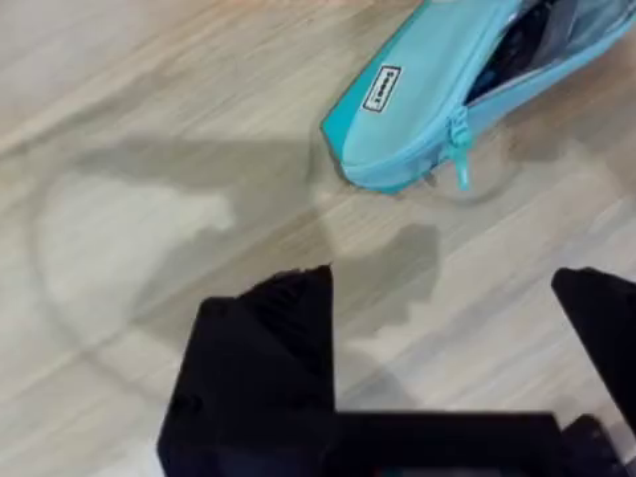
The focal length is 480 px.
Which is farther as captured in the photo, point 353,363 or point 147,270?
point 353,363

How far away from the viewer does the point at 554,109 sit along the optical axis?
0.397m

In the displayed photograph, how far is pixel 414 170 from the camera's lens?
12.97 inches

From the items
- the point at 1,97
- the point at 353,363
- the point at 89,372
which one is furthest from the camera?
the point at 353,363

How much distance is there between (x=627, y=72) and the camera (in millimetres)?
408

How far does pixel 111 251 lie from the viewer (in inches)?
13.40

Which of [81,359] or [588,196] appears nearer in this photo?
[81,359]

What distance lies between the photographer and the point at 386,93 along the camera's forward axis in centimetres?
31.9

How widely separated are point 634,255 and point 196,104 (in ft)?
1.288

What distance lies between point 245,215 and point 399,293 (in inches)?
5.33

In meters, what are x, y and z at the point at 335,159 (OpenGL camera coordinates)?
(0.014, 0.060, -0.365)

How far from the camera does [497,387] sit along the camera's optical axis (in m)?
0.406

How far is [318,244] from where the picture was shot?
0.368 metres

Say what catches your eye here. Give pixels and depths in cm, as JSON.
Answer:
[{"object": "bag", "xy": [382, 90], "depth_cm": 32.2}]

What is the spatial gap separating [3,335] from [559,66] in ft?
1.322

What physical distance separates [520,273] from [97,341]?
1.094ft

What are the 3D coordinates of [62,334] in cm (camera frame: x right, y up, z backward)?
(-17.6, -6.6, -33.9)

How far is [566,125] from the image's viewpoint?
1.314 ft
